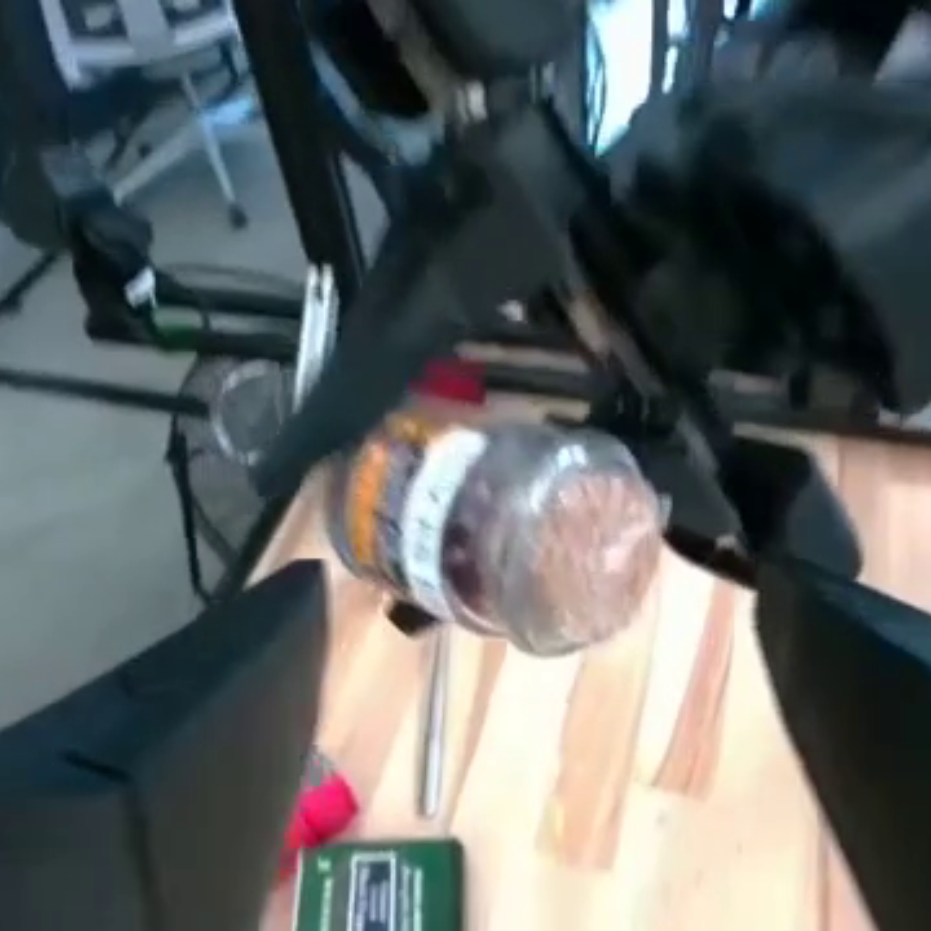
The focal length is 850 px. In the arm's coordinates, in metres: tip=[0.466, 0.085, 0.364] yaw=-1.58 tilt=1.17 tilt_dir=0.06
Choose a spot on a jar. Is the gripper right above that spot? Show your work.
Jar: at (500, 528)
Going straight down, the gripper lands: below the picture
Error right in the picture ≈ -0.009 m
Error up in the picture ≈ 0.025 m
Picture right, in the arm's axes = (cos(yaw), sin(yaw)) = (cos(-1.58), sin(-1.58)) = (-0.009, -1.000)
Picture up, in the arm's axes = (-sin(yaw), cos(yaw)) = (1.000, -0.009)
Move = error right * picture right + error up * picture up = -0.009 * (-0.009, -1.000) + 0.025 * (1.000, -0.009) = (0.025, 0.009) m
Target = tip + move = (0.466, 0.085) + (0.025, 0.009) = (0.491, 0.094) m
Length of the move = sqrt(0.025^2 + 0.009^2) = 0.027 m
Lined up (within 0.02 m)? 0.027 >= 0.02, so no
